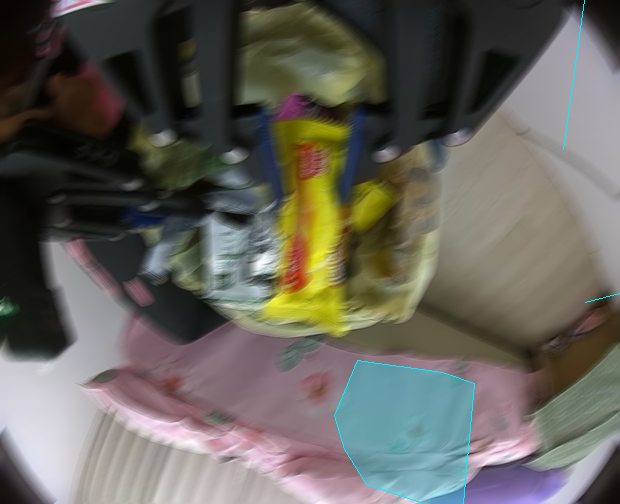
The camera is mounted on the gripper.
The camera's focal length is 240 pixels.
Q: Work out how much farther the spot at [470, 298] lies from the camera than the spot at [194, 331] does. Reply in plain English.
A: The range offset of the spot at [470, 298] beyond the spot at [194, 331] is 45.5cm.
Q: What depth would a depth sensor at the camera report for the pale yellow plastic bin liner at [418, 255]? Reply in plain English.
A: Seen from the camera, the pale yellow plastic bin liner at [418, 255] lies at a depth of 11.8cm.
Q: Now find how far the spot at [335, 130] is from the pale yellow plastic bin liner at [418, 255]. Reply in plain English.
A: Measured in 3D, the distance from the pale yellow plastic bin liner at [418, 255] to the spot at [335, 130] is 7.9cm.
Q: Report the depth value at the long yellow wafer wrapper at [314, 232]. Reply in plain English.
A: Along the camera's viewing axis, the long yellow wafer wrapper at [314, 232] is 12.4cm out.
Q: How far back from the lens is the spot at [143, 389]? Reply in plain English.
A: Looking through the camera, the spot at [143, 389] is about 33.3cm away.
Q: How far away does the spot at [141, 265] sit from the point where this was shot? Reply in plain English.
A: The depth of the spot at [141, 265] is 19.5cm.
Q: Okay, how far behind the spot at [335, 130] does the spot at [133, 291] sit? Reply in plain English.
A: Along the optical axis, the spot at [133, 291] is offset behind the spot at [335, 130] by 14.7cm.
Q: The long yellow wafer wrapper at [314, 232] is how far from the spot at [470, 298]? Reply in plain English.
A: distance from the spot at [470, 298] to the long yellow wafer wrapper at [314, 232] is roughly 92.4cm
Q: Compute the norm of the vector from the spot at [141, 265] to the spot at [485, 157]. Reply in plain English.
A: Straight-line distance, the spot at [141, 265] to the spot at [485, 157]: 76.8cm.
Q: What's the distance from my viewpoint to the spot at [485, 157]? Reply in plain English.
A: Seen from the camera, the spot at [485, 157] lies at a depth of 48.8cm.
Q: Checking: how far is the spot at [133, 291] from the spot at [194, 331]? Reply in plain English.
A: In the real scene, the spot at [133, 291] and the spot at [194, 331] are separated by 11.7cm, point to point.
